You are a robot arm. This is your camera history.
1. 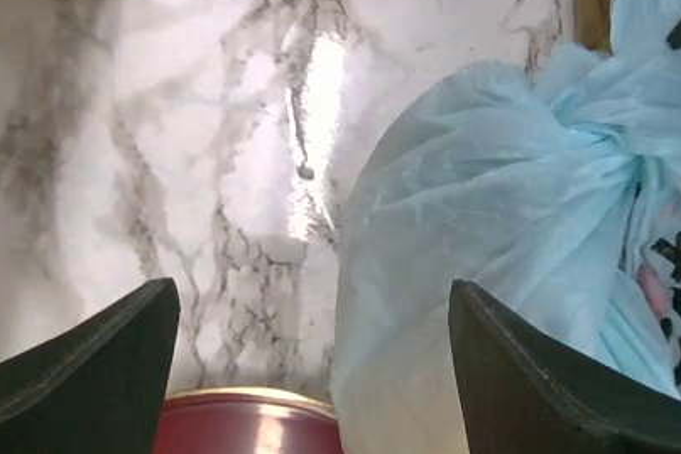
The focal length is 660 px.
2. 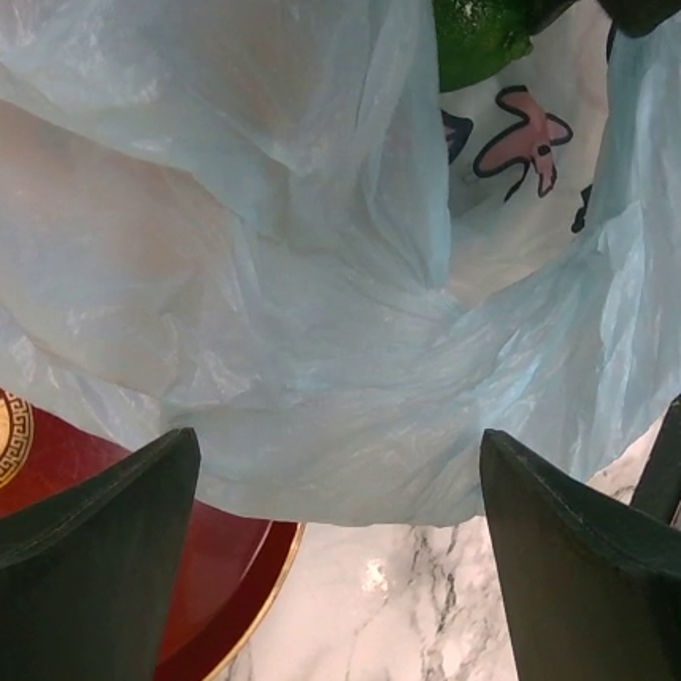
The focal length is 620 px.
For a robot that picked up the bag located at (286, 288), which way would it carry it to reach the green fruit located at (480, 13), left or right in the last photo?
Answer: right
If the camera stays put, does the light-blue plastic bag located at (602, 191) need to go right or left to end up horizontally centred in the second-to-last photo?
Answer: left
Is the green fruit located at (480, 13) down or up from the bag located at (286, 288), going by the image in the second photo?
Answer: up
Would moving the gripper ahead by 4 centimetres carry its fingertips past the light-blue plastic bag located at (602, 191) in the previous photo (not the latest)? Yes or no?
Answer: no
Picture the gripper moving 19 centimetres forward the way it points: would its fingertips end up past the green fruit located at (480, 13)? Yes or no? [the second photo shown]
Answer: yes
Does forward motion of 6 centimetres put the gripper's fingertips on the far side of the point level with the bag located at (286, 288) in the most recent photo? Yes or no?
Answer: yes
